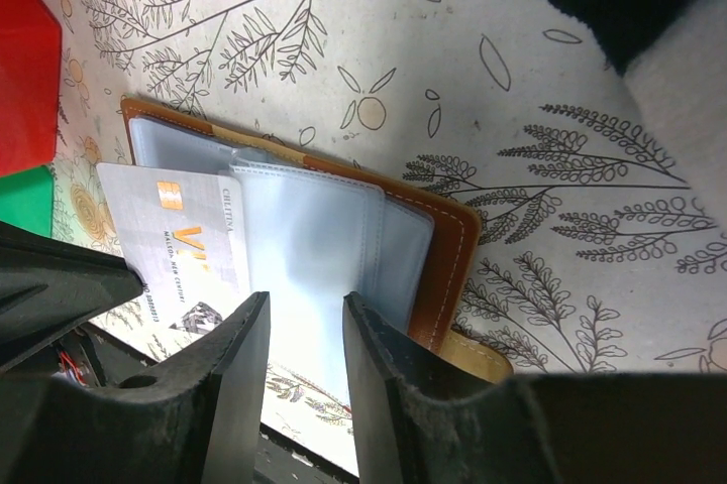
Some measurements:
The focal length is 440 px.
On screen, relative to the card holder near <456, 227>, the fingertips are lower.
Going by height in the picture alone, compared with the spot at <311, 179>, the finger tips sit lower.
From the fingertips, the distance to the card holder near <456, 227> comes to 5.7 centimetres.
